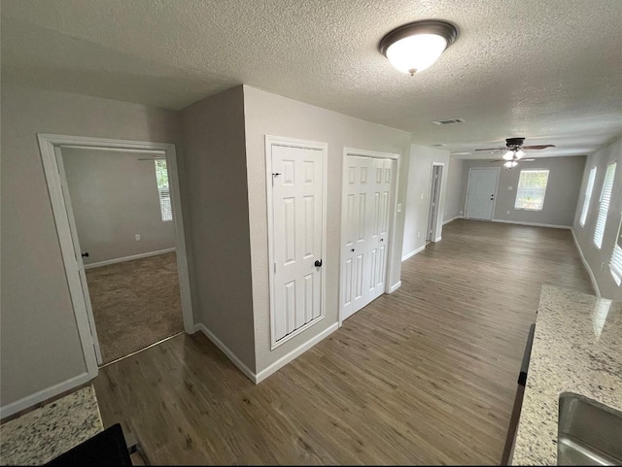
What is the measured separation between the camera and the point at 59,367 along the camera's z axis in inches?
85.0

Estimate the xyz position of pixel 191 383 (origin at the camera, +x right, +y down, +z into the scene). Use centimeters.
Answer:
(-101, 127, 221)

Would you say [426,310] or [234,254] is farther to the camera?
[426,310]

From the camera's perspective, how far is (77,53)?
53.1 inches

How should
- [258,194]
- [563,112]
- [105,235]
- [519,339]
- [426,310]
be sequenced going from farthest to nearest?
1. [105,235]
2. [426,310]
3. [519,339]
4. [563,112]
5. [258,194]

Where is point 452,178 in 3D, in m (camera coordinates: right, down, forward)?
(4.99, -1.96, 9.17)

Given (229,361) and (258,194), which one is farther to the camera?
(229,361)

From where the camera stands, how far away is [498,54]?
1.36 metres

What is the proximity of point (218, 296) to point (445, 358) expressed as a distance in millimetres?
2332

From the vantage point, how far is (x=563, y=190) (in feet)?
27.3

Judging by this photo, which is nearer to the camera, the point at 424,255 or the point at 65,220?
the point at 65,220

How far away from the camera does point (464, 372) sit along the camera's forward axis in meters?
2.38

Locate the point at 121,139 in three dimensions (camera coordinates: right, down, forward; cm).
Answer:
(-162, -81, 223)

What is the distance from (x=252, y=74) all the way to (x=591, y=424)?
7.92 ft

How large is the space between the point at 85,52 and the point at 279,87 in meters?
1.08

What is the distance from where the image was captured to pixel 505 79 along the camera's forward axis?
5.49 ft

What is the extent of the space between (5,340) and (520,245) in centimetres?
896

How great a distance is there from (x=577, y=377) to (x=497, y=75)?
1.69 meters

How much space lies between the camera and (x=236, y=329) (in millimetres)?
2404

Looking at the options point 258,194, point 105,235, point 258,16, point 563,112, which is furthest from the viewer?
point 105,235

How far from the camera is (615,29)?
3.69ft

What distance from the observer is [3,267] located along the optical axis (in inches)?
72.3

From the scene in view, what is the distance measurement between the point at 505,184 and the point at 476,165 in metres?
1.20
